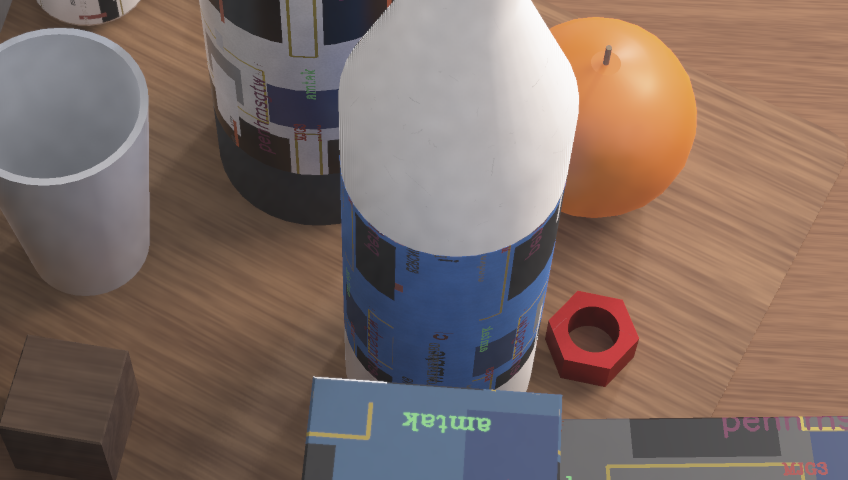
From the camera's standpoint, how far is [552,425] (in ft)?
1.581

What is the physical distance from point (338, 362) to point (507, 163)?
0.671 ft

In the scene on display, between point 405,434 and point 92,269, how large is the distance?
257 mm

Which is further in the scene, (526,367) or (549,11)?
(549,11)

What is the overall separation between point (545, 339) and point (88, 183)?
0.200m

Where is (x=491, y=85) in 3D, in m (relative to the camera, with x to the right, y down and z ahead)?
(0.020, -0.045, 0.509)

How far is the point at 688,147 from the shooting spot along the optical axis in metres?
0.711

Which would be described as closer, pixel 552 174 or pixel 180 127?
pixel 552 174

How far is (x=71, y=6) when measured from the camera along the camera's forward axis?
2.541 ft

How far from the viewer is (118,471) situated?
68.2 cm

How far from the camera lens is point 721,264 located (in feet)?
2.417

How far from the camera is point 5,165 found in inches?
27.15

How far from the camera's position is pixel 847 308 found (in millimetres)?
729

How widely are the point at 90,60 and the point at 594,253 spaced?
8.82 inches

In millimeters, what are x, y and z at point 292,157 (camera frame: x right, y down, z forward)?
(-53, -33, 697)

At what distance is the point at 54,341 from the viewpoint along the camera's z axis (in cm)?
66.5

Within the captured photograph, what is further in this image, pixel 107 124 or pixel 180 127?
pixel 180 127
